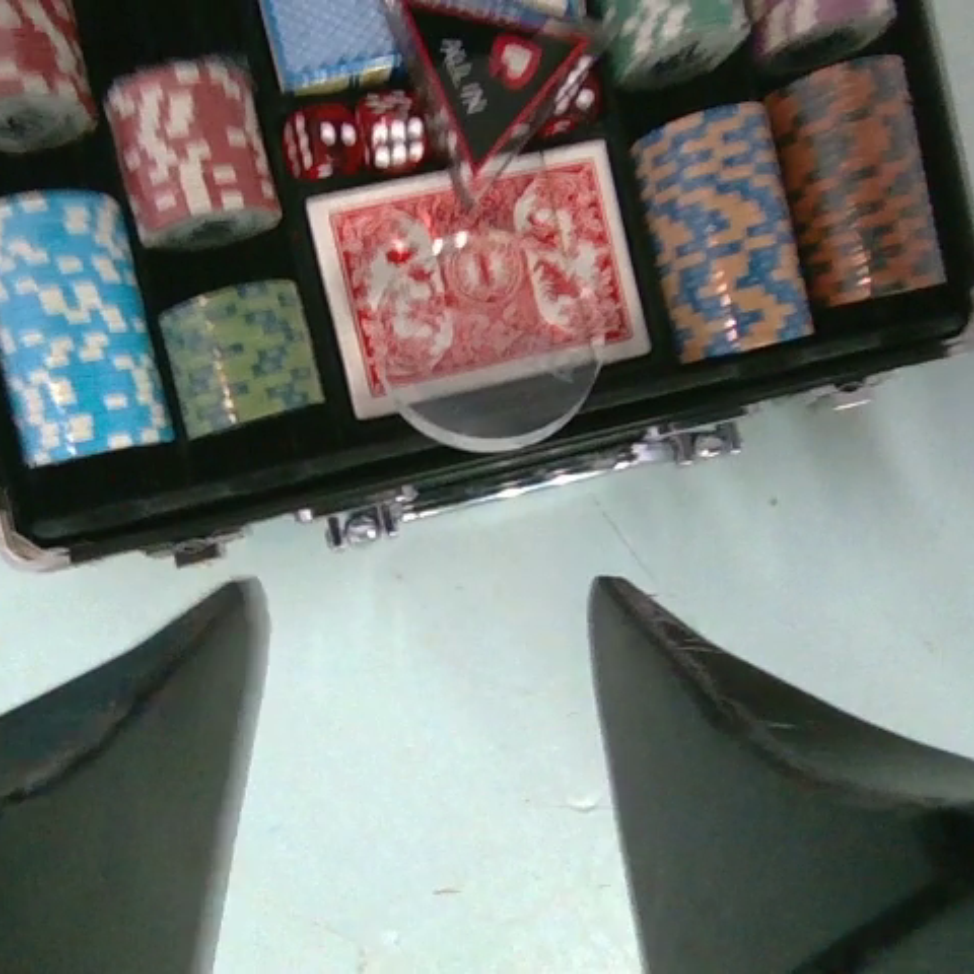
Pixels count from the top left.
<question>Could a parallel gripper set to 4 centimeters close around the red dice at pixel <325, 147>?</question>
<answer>yes</answer>
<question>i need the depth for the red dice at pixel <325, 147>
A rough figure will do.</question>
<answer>25 centimeters</answer>
